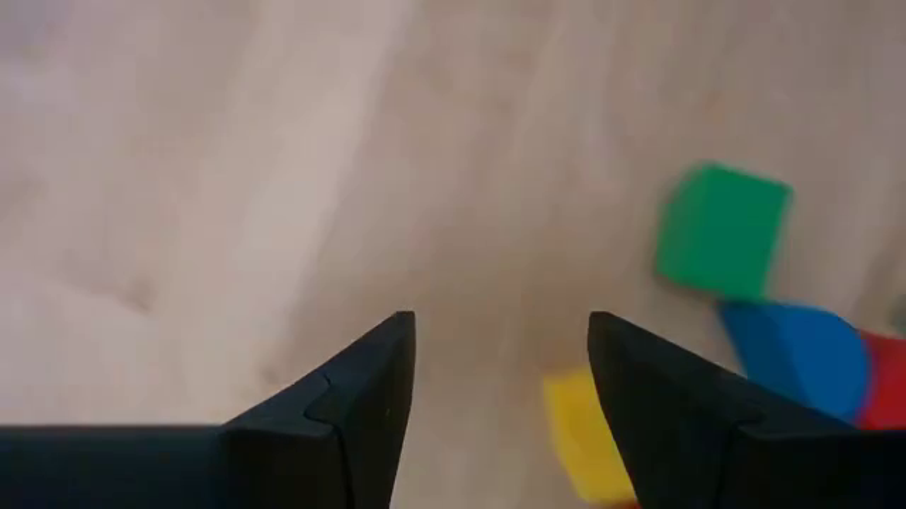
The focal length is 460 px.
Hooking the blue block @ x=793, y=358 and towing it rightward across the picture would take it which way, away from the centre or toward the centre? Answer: away from the centre
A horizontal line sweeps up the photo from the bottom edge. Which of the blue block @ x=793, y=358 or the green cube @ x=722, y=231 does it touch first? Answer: the blue block
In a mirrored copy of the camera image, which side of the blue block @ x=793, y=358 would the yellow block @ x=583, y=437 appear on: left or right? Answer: right
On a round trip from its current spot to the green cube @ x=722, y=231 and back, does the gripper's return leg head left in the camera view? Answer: yes
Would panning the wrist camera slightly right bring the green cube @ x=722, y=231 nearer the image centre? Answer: yes
